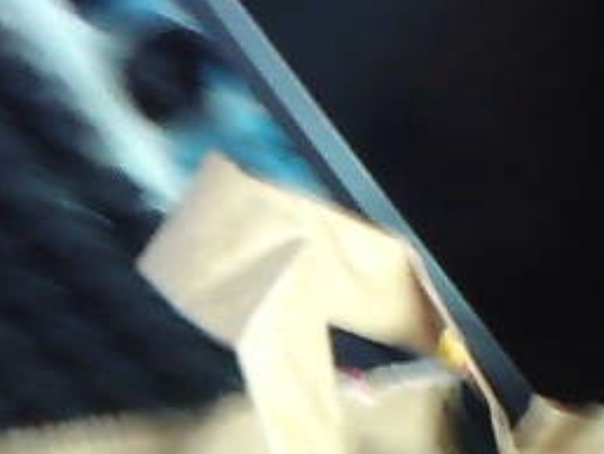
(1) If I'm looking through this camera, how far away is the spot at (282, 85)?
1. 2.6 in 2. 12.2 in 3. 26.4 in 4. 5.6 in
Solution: 2
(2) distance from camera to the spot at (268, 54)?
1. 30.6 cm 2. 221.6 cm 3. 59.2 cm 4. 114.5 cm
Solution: 1
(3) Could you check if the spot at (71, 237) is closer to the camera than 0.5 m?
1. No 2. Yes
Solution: 2
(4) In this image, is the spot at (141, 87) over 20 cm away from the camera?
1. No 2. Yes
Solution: 2
